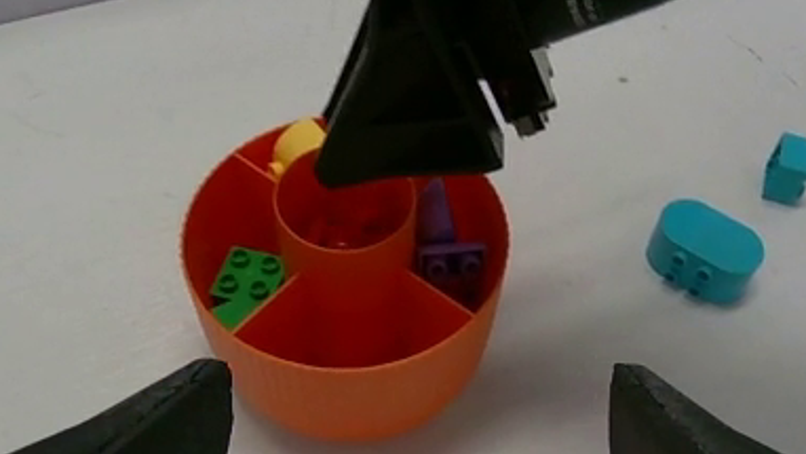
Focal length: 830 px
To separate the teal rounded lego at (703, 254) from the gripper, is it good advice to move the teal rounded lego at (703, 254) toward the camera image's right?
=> yes
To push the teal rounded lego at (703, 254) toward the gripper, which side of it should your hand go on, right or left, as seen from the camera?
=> right
